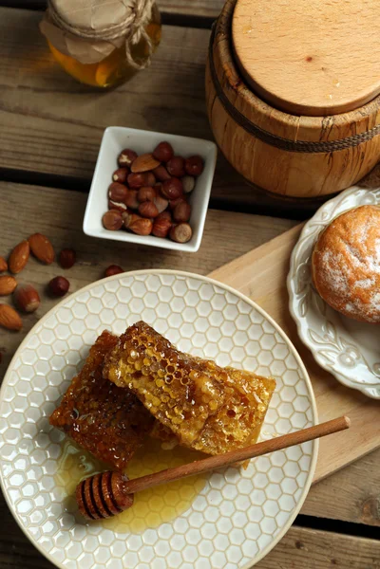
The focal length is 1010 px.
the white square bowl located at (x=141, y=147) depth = 69 centimeters
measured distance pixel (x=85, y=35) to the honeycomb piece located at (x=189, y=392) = 23 centimeters
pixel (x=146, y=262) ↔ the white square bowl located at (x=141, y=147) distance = 8 centimeters
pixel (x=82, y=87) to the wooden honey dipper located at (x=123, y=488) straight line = 29 centimeters
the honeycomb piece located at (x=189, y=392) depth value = 59 centimeters
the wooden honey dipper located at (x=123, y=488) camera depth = 62 centimeters
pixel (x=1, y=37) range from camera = 73 centimeters
